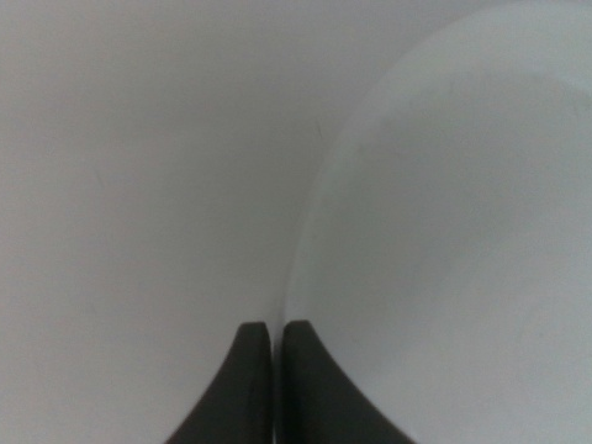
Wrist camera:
What distance is the point at (313, 109) from the camera at? Give it in cm.

31.0 centimeters

Is the point at (352, 20) more than 60 centimeters from where the picture was taken?

no

Next, the distance between the point at (352, 20) and the point at (291, 72). Give it in cm.

5.2 centimeters

Estimate the real-world distance between the point at (540, 102) and the point at (58, 28). Give it in cm.

24.0 centimeters

depth from camera for the point at (546, 283)
Give it in cm.

15.5 centimeters

Give the 3D distance separating the point at (313, 109) and the point at (546, 283). Give it in cm.

18.3 centimeters

closer one? the point at (291, 72) / the point at (545, 378)

the point at (545, 378)

